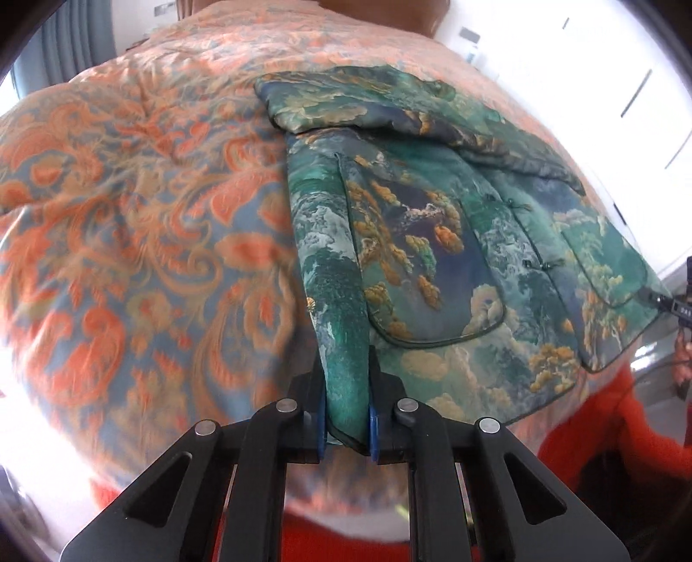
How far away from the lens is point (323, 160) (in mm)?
198

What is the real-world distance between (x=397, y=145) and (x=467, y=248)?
149mm

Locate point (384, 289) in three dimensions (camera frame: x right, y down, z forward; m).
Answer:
(0.025, 0.003, 0.167)

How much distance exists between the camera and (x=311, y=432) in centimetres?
6.9

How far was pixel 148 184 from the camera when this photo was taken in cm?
19.6

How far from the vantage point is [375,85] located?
32.5cm

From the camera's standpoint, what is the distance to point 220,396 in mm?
142

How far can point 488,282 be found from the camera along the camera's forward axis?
0.646 ft

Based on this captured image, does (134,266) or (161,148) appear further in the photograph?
(161,148)

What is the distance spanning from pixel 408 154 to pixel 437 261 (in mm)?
150

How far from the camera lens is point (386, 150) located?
0.847ft

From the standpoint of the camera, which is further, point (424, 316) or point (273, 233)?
point (273, 233)

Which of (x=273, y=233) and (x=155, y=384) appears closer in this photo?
(x=155, y=384)

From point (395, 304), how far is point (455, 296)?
0.164 feet

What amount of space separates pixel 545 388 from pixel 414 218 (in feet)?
0.60

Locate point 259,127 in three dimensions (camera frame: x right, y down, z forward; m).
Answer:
(-0.108, -0.200, 0.282)

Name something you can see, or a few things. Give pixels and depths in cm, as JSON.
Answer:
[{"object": "green padded jacket", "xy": [432, 241], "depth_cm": 20.1}]

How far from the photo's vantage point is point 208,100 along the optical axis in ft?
1.00
